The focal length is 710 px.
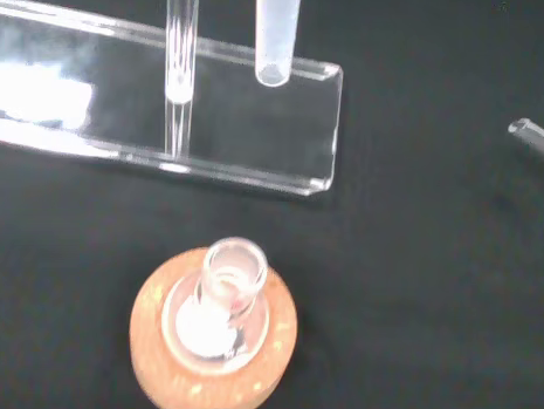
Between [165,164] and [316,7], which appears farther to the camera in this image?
[316,7]

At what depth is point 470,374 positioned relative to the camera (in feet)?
1.245

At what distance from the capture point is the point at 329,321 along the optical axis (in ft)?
1.256

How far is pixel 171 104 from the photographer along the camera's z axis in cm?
43.8

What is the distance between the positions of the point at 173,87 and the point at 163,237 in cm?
9.2

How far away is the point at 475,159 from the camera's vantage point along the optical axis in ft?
1.485

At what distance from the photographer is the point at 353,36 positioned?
0.493 meters

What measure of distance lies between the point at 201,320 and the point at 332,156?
14.6cm

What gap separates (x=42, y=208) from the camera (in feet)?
1.290

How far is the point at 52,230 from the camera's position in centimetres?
38.7

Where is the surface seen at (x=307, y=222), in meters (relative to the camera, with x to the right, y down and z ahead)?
(0.020, 0.010, 0.412)

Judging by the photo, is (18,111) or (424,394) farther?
(18,111)

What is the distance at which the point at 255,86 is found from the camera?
17.96 inches

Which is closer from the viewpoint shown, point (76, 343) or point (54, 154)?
point (76, 343)

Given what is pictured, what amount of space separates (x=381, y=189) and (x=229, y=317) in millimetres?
141

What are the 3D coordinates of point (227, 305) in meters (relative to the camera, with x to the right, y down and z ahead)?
(-0.020, 0.046, 0.332)

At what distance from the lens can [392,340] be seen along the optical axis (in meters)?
0.383

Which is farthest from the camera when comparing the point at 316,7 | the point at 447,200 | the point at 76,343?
the point at 316,7

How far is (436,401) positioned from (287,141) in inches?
6.83

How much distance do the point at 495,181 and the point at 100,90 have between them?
0.251m

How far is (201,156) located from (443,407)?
0.193 metres

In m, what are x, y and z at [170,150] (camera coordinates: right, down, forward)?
(-0.060, -0.032, 0.423)

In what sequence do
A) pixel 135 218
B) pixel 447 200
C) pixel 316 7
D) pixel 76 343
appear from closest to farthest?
pixel 76 343 < pixel 135 218 < pixel 447 200 < pixel 316 7
